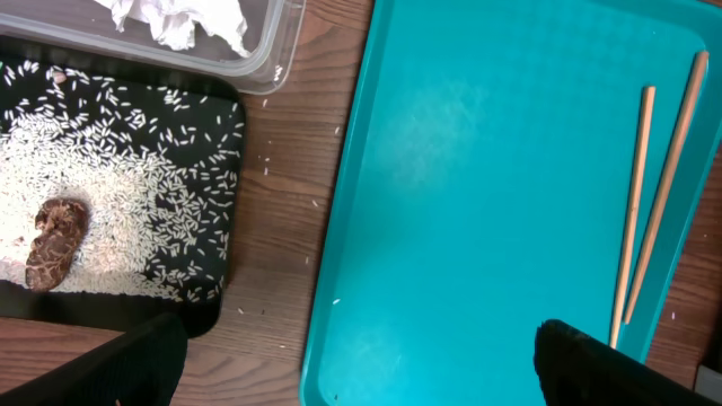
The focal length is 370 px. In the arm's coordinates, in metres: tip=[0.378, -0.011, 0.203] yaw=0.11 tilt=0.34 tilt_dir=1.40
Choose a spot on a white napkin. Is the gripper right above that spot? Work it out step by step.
White napkin: at (164, 17)
Spot straight below the gripper: (336, 214)
Offset right in the picture ≈ -0.115 m
Offset up in the picture ≈ 0.136 m
Picture right, in the arm's axes = (cos(yaw), sin(yaw)) = (cos(0.11), sin(0.11)) = (0.994, 0.110)
Picture up, in the arm's axes = (-sin(yaw), cos(yaw)) = (-0.110, 0.994)
Move = offset right · picture right + offset up · picture up = -0.115 · (0.994, 0.110) + 0.136 · (-0.110, 0.994) = (-0.129, 0.123) m
New position = tip + move = (0.378, -0.011) + (-0.129, 0.123) = (0.249, 0.112) m
Distance to move = √((-0.129)² + 0.123²) = 0.178 m
Lined up (within 0.02 m)? 0.178 ≥ 0.02, so no
